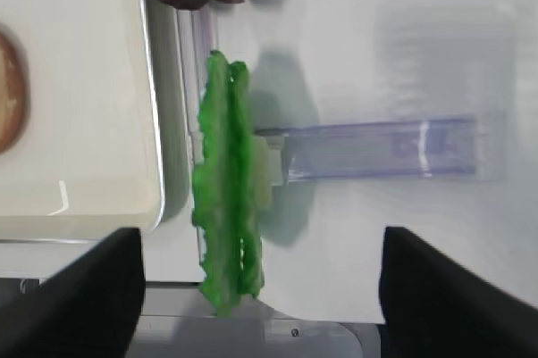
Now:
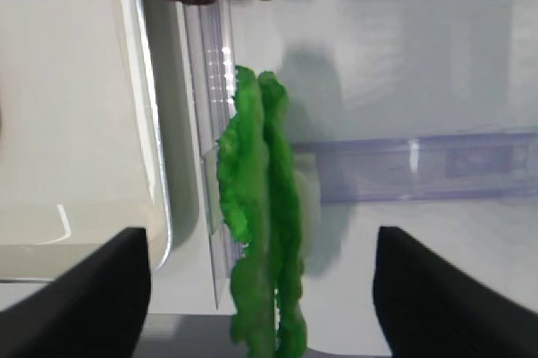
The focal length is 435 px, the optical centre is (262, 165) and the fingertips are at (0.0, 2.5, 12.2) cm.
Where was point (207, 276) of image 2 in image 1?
[196, 245]
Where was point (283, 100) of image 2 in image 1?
[244, 73]
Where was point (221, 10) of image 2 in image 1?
[208, 18]
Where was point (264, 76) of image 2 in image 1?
[235, 63]
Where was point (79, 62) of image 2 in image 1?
[94, 59]
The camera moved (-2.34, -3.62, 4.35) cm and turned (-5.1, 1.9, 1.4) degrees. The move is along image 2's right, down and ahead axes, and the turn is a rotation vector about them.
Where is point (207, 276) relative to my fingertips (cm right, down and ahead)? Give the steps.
In image 1: (196, 245)
Lens distortion: small
With the camera's turn undone = (196, 245) rotated by (5.1, -1.9, -1.4) degrees = (184, 208)
Shift in y = 208 - 276 = -68 px
Pixels from centre = 208 - 165 = 43 px
Depth = (focal length * move down - pixels from centre * move ahead) / shift = (435 * (-3.62) - 43 * 4.35) / (-68) = (-1574.7 - 187.05) / (-68) = -1761.75 / (-68) = 25.9 cm
Right of the camera = (x - centre x) * depth / focal length = (207 - 262) * 25.9 / 435 = -3.3 cm
Down from the camera = (y - centre y) * depth / focal length = (276 - 165) * 25.9 / 435 = 6.6 cm
From the fingertips = (right, down, depth) - fingertips = (-3.3, 6.6, 25.9) - (0.0, 2.5, 12.2) = (-3.3, 4.1, 13.7) cm
If I closed now, would that point be between the fingertips? no
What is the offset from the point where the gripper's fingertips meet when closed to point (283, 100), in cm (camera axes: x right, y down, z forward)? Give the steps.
In image 1: (244, 73)
Lens distortion: small
With the camera's turn undone = (244, 73) rotated by (5.1, -1.9, -1.4) degrees = (226, 32)
Shift in y = 32 - 100 = -68 px
Pixels from centre = 32 - 165 = -133 px
Depth = (focal length * move down - pixels from centre * move ahead) / shift = (435 * (-3.62) - (-133) * 4.35) / (-68) = (-1574.7 - (-578.55)) / (-68) = -996.15 / (-68) = 14.6 cm
Right of the camera = (x - centre x) * depth / focal length = (283 - 262) * 14.6 / 435 = 0.7 cm
Down from the camera = (y - centre y) * depth / focal length = (100 - 165) * 14.6 / 435 = -2.2 cm
From the fingertips = (right, down, depth) - fingertips = (0.7, -2.2, 14.6) - (0.0, 2.5, 12.2) = (0.7, -4.7, 2.4) cm
If I closed now, would that point be between the fingertips? no
